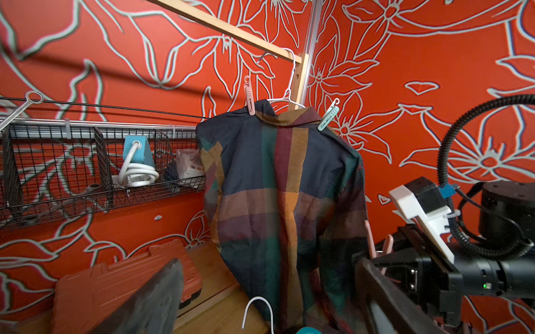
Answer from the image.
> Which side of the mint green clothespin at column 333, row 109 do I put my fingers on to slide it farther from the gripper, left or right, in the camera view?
left
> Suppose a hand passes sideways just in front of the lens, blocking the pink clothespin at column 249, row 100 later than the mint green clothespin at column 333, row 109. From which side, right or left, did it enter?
right
